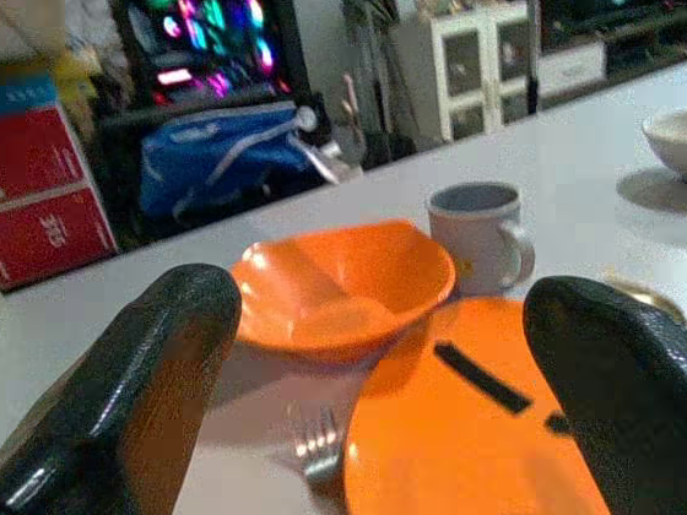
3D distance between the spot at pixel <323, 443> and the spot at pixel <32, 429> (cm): 26.9
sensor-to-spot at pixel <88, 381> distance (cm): 6.2
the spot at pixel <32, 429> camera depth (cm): 5.7
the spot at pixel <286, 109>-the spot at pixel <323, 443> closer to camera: spot at pixel <323, 443>
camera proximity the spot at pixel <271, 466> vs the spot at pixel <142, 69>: spot at pixel <271, 466>
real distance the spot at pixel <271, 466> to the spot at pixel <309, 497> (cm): 3.6
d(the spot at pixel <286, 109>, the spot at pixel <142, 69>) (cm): 49.1
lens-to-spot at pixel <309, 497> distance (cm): 28.0
